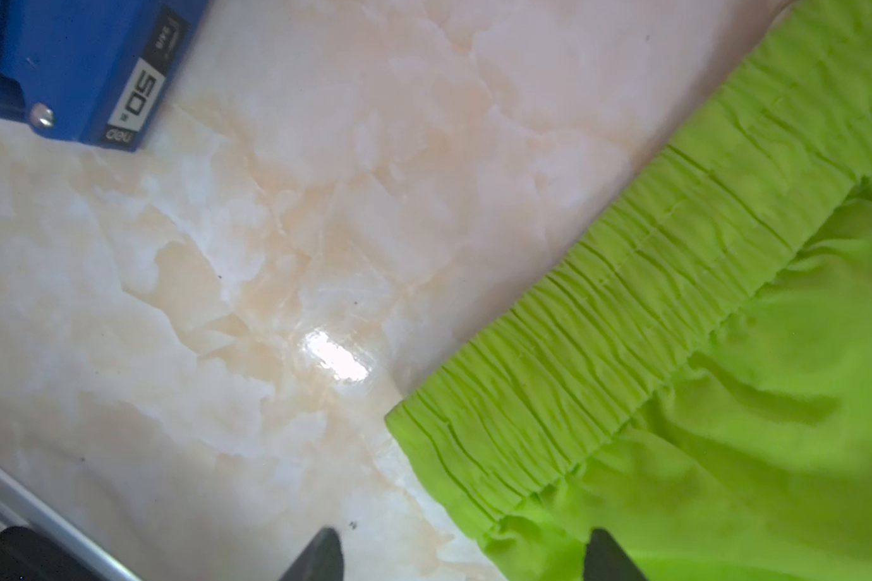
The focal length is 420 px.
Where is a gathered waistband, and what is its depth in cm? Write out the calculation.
Pixel: (623, 340)
Edges: (672, 139), (792, 258)
Apparent size = √((792 − 672)² + (258 − 139)²) = 169 px
Real size ≈ 4.8 cm
Distance from the camera = focal length × real size ÷ apparent size = 420 × 4.8 ÷ 169 = 11.9 cm
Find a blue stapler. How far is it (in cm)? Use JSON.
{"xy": [72, 38], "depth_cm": 11.0}
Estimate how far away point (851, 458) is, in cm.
13.5
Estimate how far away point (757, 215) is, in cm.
12.3
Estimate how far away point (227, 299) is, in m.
0.145
